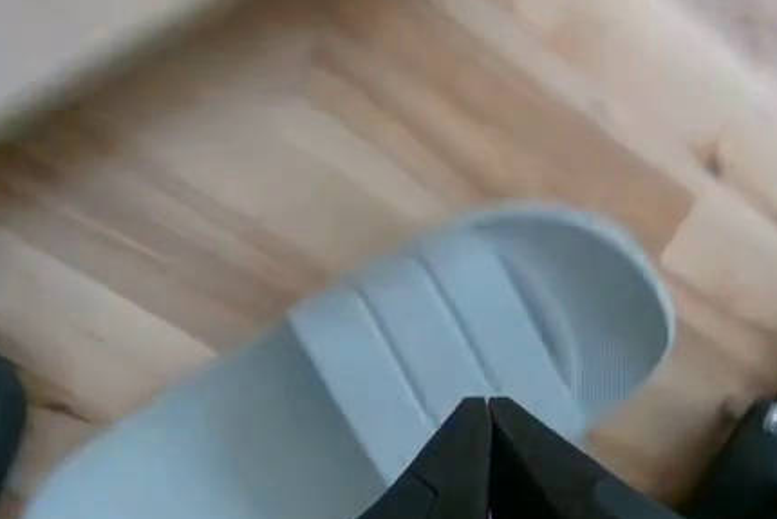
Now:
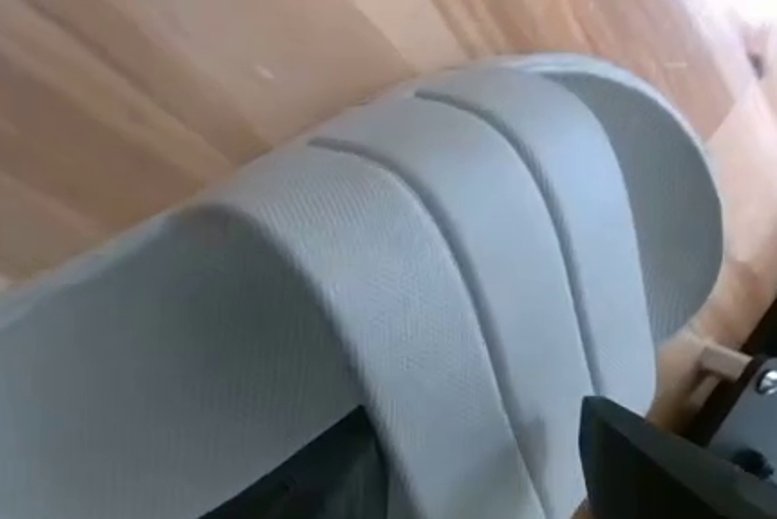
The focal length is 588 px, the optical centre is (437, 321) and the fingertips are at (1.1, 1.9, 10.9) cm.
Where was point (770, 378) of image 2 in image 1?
[772, 420]
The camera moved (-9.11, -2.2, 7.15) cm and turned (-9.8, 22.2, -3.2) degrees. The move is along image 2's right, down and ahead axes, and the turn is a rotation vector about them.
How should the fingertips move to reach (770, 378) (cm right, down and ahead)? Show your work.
In image 1: (772, 420)
Lens distortion: small
With the camera's turn undone = (772, 420) rotated by (9.8, -22.2, 3.2) degrees = (509, 322)
Disparity in x = 509 - 770 = -261 px
Pixels from centre = 509 - 437 = 72 px
Depth = (focal length * move right - pixels from centre * move ahead) / disparity = (588 * (-9.11) - 72 * 7.15) / (-261) = (-5356.68 - 514.8) / (-261) = -5871.48 / (-261) = 22.5 cm
Right of the camera: about 12.9 cm
Down from the camera: about 2.2 cm
Offset = (right, down, depth) - fingertips = (12.9, 2.2, 22.5) - (1.1, 1.9, 10.9) = (11.8, 0.3, 11.6) cm
Between the fingers? no
